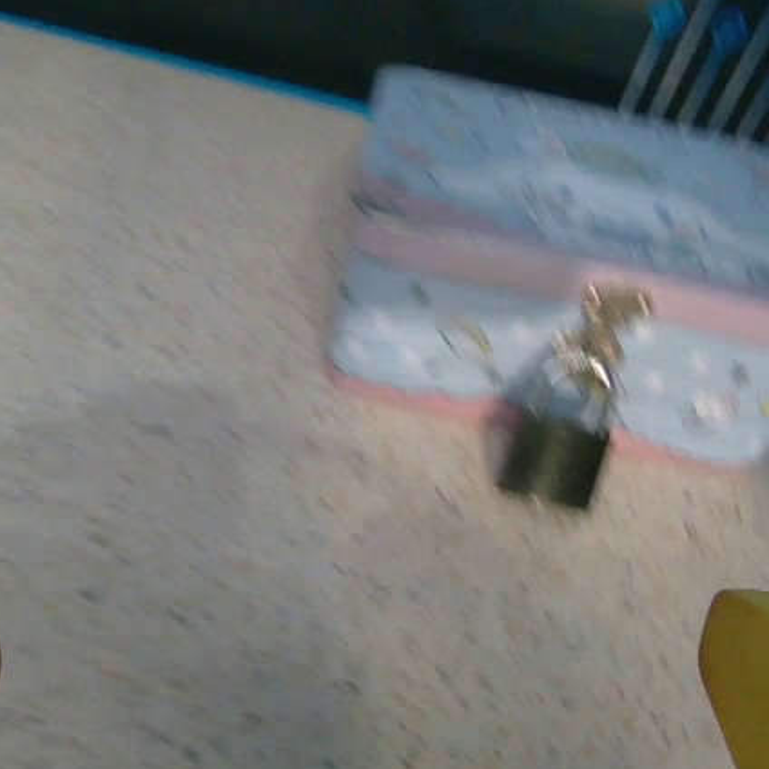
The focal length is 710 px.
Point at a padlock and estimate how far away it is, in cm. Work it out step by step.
Location: (554, 457)
Opposite edges: (543, 498), (573, 380)
Size in pixels = √((573 - 543)² + (498 - 380)²) = 122 px
True size ≈ 4.0 cm
Depth = focal length · true size / size in pixels = 710 · 4.0 / 122 = 23.3 cm
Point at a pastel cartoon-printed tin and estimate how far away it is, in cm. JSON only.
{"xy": [505, 196], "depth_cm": 23.5}
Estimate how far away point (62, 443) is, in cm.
22.7
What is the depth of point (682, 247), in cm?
23.0
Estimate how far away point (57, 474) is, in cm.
21.8
